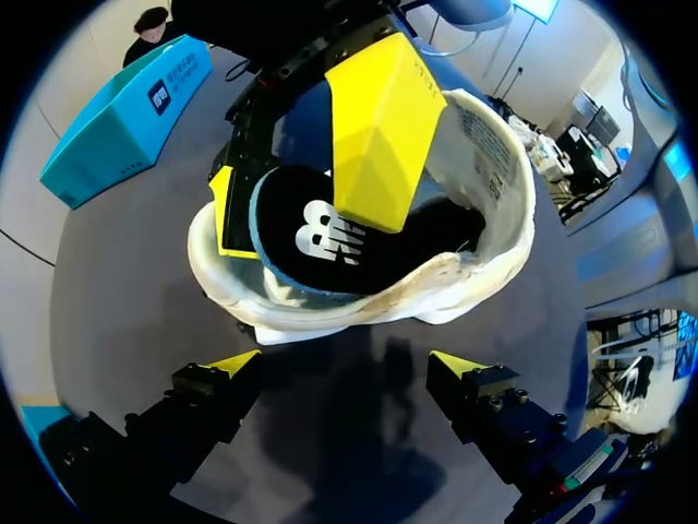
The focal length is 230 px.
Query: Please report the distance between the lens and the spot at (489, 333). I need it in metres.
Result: 0.197 metres
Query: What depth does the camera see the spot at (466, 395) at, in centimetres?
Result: 6.4 centimetres
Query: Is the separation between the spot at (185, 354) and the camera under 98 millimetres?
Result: Nope
